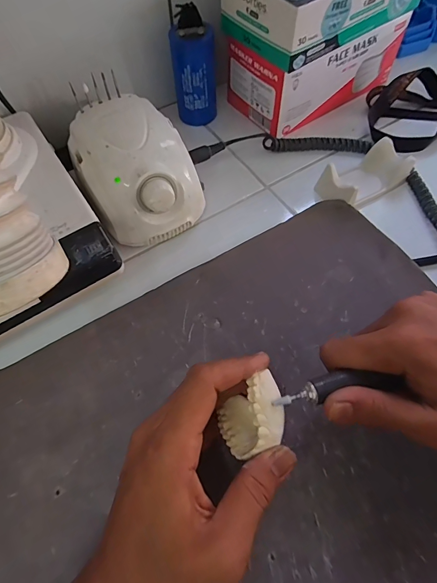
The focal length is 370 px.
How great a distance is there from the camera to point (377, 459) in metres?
0.276

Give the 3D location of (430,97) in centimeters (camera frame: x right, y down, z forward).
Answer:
(27.5, -25.3, 47.0)

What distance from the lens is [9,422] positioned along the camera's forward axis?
29.5cm

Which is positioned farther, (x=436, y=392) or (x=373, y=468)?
(x=373, y=468)

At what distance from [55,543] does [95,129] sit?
335mm

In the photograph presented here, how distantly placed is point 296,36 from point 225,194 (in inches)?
6.47

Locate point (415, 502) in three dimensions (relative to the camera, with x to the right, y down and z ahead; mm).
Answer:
(137, 146, 262)

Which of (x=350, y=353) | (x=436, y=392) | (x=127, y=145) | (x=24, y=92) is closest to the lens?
(x=436, y=392)

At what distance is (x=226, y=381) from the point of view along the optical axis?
0.224 meters

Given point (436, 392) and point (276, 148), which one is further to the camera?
point (276, 148)

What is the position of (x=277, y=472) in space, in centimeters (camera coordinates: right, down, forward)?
(3.5, 10.8, 22.4)

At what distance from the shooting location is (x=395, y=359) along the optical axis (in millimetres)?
230

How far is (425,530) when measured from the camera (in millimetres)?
255

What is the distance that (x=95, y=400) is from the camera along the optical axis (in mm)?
300

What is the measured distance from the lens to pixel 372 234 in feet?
1.185

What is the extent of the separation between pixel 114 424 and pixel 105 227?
186 millimetres

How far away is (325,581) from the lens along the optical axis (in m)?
0.245

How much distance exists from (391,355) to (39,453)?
26.4cm

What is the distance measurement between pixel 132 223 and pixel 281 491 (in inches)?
9.97

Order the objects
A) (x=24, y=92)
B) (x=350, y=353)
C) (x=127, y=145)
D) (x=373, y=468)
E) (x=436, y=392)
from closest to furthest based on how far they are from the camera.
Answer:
(x=436, y=392) → (x=350, y=353) → (x=373, y=468) → (x=127, y=145) → (x=24, y=92)

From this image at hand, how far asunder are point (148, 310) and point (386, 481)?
23.0 centimetres

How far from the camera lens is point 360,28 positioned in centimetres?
39.0
